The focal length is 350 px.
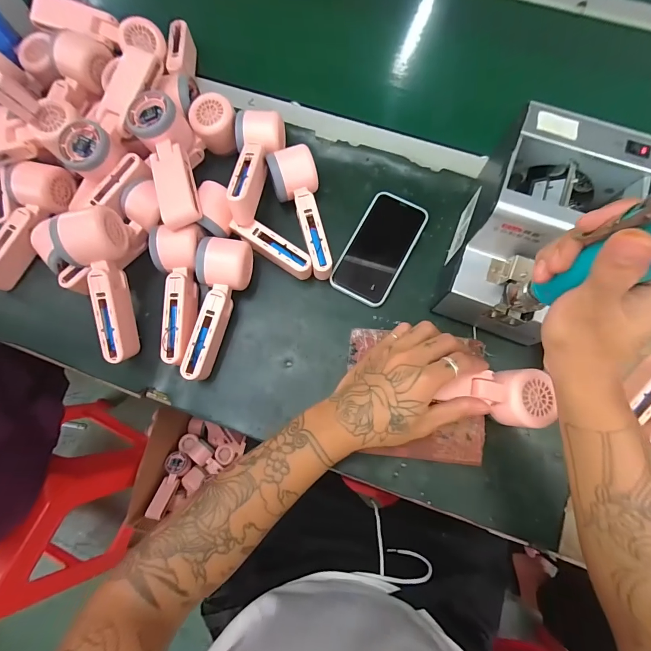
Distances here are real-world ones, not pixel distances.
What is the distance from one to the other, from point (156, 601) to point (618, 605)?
369 millimetres

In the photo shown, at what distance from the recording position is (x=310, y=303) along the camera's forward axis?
17.21 inches

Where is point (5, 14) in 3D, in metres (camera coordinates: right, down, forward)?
(-0.436, -0.424, 0.480)

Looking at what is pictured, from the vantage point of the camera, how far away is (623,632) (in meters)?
0.279

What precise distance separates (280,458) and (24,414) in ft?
1.957

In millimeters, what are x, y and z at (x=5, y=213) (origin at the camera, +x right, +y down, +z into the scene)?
(-387, -135, 425)

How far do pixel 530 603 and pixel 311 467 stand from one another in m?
1.006

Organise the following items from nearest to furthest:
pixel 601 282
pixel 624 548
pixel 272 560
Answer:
pixel 601 282 < pixel 624 548 < pixel 272 560

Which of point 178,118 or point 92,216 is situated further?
point 178,118

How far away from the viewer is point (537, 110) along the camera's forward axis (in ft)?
1.054

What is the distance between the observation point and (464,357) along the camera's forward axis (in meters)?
0.322

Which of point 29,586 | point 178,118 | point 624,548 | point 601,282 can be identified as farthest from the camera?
point 29,586

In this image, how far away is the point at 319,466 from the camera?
0.323 metres

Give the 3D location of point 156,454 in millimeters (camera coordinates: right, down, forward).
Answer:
(-429, 328, 896)

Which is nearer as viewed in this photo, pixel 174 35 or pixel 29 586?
pixel 174 35

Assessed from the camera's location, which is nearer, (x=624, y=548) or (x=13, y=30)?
(x=624, y=548)

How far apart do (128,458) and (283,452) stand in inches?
28.05

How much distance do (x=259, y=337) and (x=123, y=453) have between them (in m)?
0.643

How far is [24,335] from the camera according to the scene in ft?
1.490

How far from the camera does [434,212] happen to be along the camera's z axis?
0.463m

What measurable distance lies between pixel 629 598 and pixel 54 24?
0.848m

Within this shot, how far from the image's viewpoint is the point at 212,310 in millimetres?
398

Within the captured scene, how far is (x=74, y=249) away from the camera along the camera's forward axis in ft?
1.199
